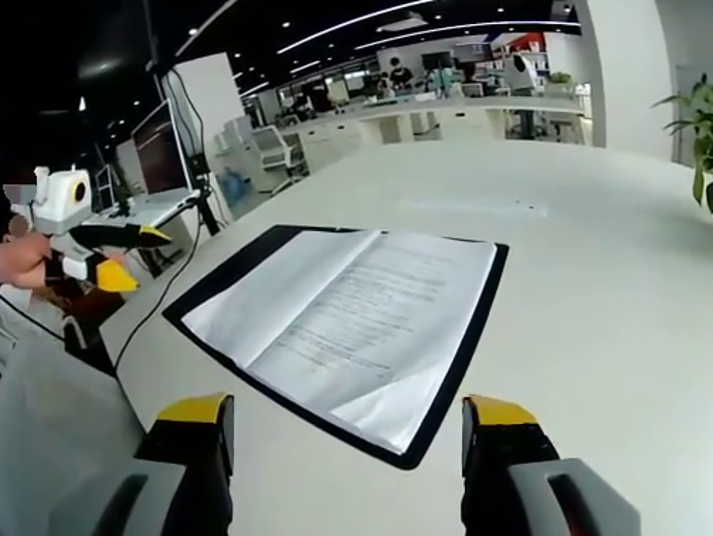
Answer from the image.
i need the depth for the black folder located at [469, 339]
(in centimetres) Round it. ~27 cm
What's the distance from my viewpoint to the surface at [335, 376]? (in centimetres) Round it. ~26 cm
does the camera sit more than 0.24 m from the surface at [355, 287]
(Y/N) Y
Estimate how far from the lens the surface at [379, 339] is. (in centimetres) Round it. ~29 cm
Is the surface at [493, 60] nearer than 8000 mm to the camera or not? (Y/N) Y
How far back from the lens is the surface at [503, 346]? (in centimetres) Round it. ~25 cm
